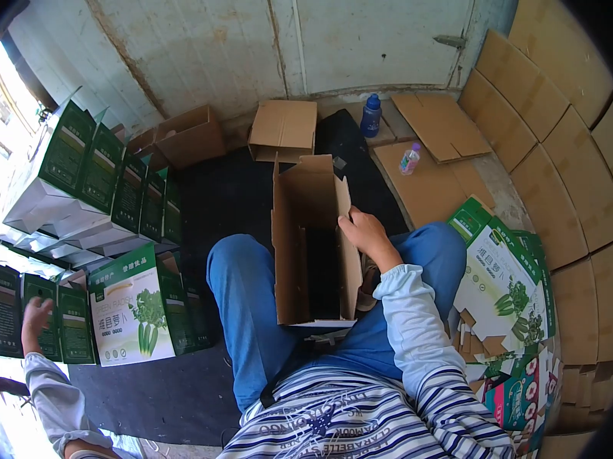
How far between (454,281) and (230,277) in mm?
394

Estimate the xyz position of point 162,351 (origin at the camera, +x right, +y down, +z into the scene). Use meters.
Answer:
(-0.375, 0.318, 0.472)

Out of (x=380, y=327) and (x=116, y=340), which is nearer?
(x=380, y=327)

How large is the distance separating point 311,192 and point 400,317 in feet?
1.28

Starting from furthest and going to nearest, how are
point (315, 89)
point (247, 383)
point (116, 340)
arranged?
point (315, 89) > point (116, 340) > point (247, 383)

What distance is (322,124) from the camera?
0.99 meters

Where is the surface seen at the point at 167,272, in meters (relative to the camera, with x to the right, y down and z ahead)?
(-0.408, 0.124, 0.598)

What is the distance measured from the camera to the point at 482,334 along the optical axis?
549 mm

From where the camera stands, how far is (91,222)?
0.47 meters

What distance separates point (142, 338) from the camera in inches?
18.77

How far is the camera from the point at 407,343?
314 mm

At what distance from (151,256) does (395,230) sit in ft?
2.75

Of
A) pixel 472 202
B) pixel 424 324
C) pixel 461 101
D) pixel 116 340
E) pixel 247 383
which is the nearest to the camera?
pixel 424 324

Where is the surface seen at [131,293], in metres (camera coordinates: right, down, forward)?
(-0.506, 0.182, 0.526)

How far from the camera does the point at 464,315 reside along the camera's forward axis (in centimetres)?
60.6

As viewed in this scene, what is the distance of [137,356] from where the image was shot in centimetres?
46.0

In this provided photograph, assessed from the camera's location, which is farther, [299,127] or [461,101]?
[461,101]

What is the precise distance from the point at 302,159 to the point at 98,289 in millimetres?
747

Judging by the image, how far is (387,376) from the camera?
1.234 feet

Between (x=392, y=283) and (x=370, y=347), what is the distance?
6.31 inches

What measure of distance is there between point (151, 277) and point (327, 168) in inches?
21.62

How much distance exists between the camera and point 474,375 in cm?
57.4

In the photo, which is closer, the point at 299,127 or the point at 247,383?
the point at 247,383
